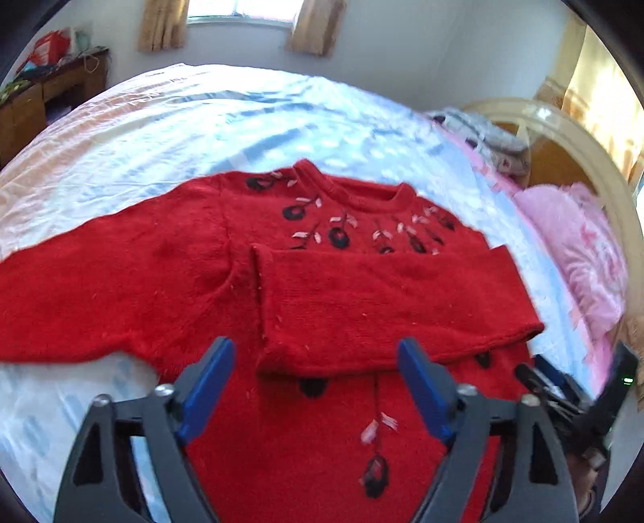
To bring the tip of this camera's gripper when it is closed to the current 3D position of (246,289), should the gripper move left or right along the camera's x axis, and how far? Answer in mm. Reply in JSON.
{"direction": "left", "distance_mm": 46}

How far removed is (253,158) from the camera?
0.278m

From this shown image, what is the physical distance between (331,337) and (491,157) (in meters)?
1.157

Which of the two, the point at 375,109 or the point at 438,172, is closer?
the point at 438,172

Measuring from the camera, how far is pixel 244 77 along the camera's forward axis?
24.67 inches

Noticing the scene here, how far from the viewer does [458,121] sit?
940 millimetres

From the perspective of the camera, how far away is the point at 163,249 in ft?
0.538

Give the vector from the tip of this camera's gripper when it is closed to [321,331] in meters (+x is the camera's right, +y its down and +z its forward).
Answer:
(0.005, 0.001, 0.019)

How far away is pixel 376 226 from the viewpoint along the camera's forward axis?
24.6 centimetres

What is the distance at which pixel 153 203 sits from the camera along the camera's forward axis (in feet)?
0.631

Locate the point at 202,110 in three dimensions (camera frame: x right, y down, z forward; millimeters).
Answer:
(-213, -312, 354)

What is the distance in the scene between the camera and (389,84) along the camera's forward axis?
145.2cm

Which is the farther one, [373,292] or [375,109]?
[375,109]

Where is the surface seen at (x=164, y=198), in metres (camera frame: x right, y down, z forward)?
(-0.146, -0.073, 0.198)

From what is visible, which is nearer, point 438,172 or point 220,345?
point 220,345

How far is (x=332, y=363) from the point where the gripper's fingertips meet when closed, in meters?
0.024

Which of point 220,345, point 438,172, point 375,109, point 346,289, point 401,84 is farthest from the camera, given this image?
point 401,84

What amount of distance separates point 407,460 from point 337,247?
17.8 centimetres

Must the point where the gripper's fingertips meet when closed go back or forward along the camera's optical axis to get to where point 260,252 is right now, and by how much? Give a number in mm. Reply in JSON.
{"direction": "forward", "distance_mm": 53}

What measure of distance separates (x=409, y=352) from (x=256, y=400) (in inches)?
3.36

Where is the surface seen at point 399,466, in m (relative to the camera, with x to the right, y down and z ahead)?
(0.053, 0.121, 0.112)

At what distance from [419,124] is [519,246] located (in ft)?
2.097

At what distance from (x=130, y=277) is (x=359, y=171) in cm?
30.5

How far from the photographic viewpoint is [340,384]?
138 mm

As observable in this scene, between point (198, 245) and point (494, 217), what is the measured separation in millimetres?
521

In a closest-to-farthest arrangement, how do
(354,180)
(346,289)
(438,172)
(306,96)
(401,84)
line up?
(346,289)
(354,180)
(438,172)
(306,96)
(401,84)

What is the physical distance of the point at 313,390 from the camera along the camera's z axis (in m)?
0.133
